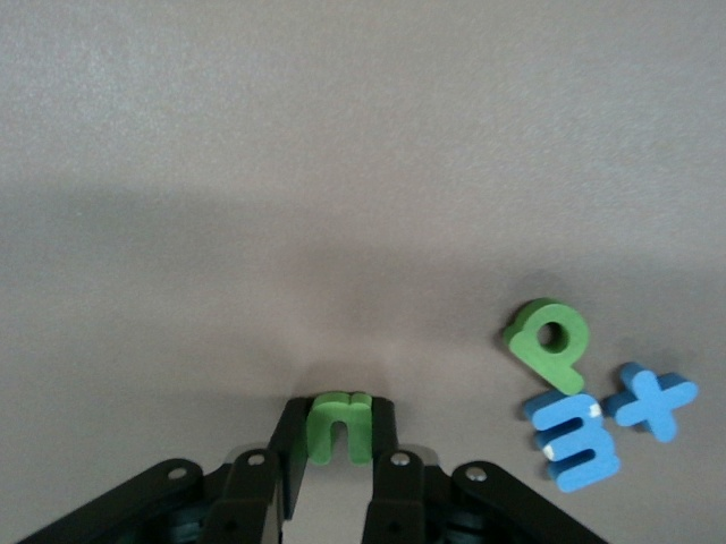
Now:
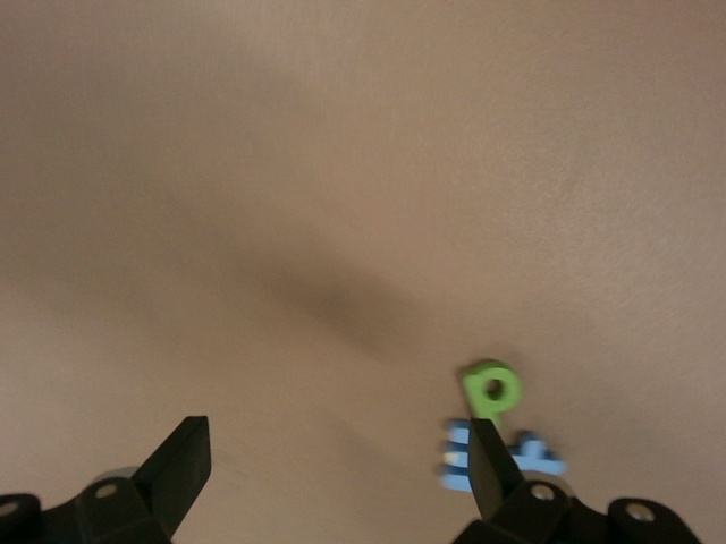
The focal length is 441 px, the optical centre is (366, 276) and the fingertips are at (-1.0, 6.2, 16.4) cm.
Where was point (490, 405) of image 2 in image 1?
[560, 359]
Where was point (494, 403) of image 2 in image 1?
[563, 354]
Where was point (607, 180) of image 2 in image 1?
out of view
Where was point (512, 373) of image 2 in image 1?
[561, 305]
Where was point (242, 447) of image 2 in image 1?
out of view
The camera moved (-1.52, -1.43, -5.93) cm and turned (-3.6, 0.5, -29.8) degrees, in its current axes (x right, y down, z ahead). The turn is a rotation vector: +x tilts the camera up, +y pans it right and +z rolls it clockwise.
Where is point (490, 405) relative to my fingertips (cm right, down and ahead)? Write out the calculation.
Same point in image 1: (560, 359)
Lens distortion: small
With the camera's turn undone = (560, 359) rotated by (3.6, -0.5, 29.8) degrees = (494, 414)
Parallax in y = 414 - 405 = 9 px, too small to triangulate
Estimated depth: about 21.5 cm
Right of the camera = (x - centre x) * depth / focal length = (490 - 366) * 21.5 / 441 = 6.0 cm
Down from the camera = (y - centre y) * depth / focal length = (405 - 276) * 21.5 / 441 = 6.3 cm
From the fingertips = (right, down, depth) - fingertips = (6.0, 6.3, 21.5) - (-1.0, 6.2, 16.4) = (7.0, 0.1, 5.1) cm
Would the fingertips close on that exact spot? no
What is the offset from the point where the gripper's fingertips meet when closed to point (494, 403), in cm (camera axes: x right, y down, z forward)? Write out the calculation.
Same point in image 1: (563, 354)
Lens distortion: small
With the camera's turn undone = (563, 354) rotated by (3.6, -0.5, 29.8) degrees = (499, 411)
Parallax in y = 411 - 403 = 8 px, too small to triangulate
Estimated depth: about 21.4 cm
Right of the camera = (x - centre x) * depth / focal length = (494 - 366) * 21.4 / 441 = 6.2 cm
Down from the camera = (y - centre y) * depth / focal length = (403 - 276) * 21.4 / 441 = 6.2 cm
From the fingertips = (right, down, depth) - fingertips = (6.2, 6.2, 21.4) - (-1.0, 6.2, 16.4) = (7.2, 0.0, 5.0) cm
Would the fingertips close on that exact spot? no
